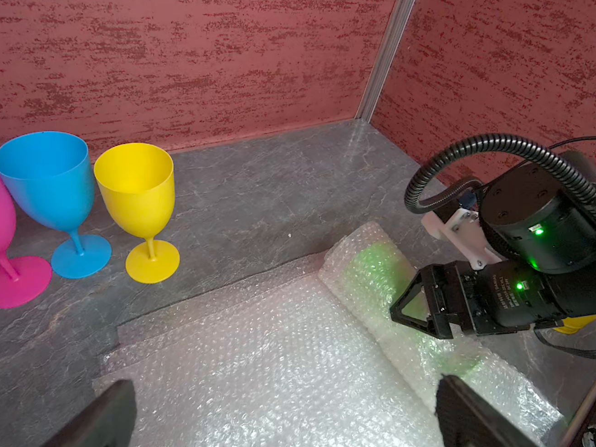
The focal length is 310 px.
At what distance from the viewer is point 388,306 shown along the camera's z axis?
38.5 centimetres

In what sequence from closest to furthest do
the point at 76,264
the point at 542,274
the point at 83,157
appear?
the point at 542,274
the point at 83,157
the point at 76,264

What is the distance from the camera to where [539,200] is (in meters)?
0.214

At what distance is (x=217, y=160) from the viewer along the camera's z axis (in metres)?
0.643

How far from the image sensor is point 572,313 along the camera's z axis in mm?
250

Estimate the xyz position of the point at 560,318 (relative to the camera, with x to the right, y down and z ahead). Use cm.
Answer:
(21.4, 7.2, 26.2)

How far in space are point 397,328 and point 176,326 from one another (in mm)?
281

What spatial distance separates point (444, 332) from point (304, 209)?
34.8 cm

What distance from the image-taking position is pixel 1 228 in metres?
0.308

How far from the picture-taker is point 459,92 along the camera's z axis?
73.2cm

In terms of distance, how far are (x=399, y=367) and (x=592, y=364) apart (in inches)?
14.11

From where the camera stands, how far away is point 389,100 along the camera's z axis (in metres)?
0.887

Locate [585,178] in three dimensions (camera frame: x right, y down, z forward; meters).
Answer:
(0.175, -0.026, 0.194)

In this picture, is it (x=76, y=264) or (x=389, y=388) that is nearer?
(x=389, y=388)

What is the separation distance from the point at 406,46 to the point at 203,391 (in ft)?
2.803

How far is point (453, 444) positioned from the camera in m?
0.090

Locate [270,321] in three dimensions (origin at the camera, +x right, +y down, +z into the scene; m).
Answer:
(-0.037, 0.121, 0.409)

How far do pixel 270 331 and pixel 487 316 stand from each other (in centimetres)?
24.2

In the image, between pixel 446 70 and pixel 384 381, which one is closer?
pixel 384 381

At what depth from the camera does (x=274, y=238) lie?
53.6cm

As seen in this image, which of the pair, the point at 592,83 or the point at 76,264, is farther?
the point at 592,83

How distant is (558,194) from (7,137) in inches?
27.53

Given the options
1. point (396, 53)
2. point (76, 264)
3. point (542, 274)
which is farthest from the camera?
point (396, 53)
